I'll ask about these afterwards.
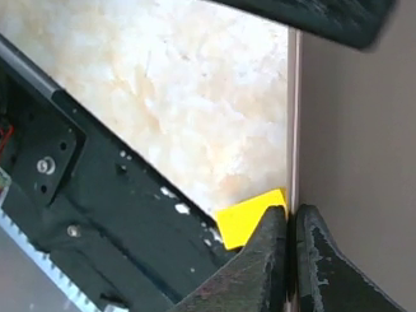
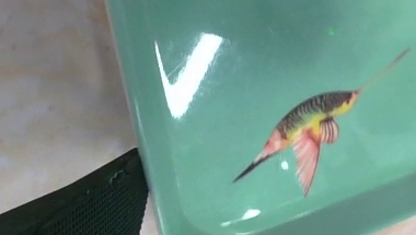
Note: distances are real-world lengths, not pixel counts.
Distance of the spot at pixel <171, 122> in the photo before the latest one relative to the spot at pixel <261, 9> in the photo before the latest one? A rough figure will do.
303 millimetres
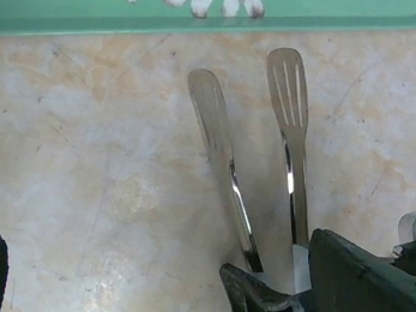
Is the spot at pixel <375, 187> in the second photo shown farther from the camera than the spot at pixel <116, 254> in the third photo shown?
no
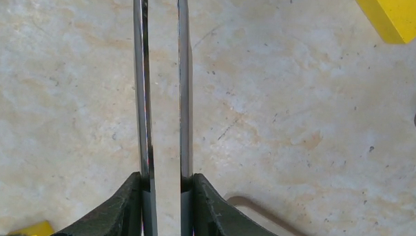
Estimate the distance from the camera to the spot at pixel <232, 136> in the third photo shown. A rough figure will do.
374 millimetres
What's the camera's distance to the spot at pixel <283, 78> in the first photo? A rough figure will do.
340 millimetres
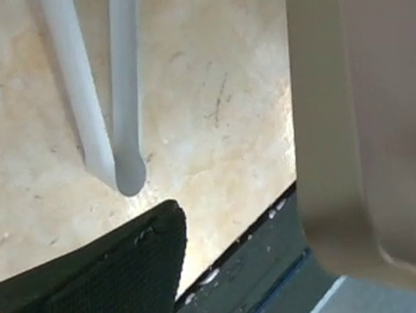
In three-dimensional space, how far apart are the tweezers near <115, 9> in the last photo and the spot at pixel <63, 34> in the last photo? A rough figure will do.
32 millimetres
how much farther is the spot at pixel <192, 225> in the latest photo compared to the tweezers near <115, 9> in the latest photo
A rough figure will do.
88 millimetres
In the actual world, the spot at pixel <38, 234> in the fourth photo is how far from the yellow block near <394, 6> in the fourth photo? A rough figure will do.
365 millimetres
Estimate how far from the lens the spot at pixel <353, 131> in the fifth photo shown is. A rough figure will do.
138 millimetres
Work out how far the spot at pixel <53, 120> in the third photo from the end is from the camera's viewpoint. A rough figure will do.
314 millimetres
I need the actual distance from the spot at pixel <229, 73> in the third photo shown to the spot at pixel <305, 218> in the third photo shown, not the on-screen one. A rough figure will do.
127 millimetres
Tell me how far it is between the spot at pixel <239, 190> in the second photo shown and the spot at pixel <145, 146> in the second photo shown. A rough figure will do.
54 millimetres
